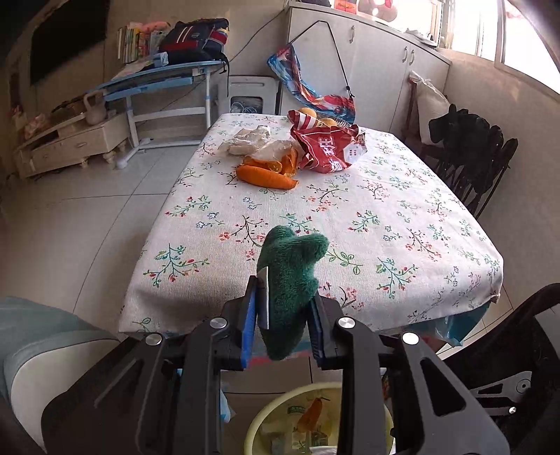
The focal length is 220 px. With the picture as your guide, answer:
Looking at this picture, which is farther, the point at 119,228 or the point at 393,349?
the point at 119,228

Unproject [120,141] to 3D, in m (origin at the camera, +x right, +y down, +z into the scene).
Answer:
(-1.142, -0.620, 1.150)

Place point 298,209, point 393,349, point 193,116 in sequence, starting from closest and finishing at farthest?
point 393,349, point 298,209, point 193,116

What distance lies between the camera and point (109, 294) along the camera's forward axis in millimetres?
537

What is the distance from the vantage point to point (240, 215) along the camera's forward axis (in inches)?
8.82

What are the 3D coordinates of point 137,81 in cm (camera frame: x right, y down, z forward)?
(-76.4, -79.2, 77.3)

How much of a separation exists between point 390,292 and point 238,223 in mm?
159

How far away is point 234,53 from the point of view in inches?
41.79

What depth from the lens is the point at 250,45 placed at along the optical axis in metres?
1.030

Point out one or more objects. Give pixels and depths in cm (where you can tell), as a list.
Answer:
- floral table (385,217): 25.0 cm
- red snack bag (326,147): 30.6 cm
- green fuzzy cloth (291,277): 9.9 cm
- blue desk (158,81): 79.9 cm
- fruit bowl (326,121)

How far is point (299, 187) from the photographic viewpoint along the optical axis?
27.5 cm

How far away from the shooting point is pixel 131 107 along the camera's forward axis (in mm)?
1050

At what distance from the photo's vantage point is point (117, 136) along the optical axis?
1098 mm

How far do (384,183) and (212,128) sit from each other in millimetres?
353

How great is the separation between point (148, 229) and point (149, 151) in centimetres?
84.3

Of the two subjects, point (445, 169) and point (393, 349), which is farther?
point (445, 169)

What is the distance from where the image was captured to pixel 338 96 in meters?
1.104

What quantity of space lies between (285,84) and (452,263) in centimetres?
121.4
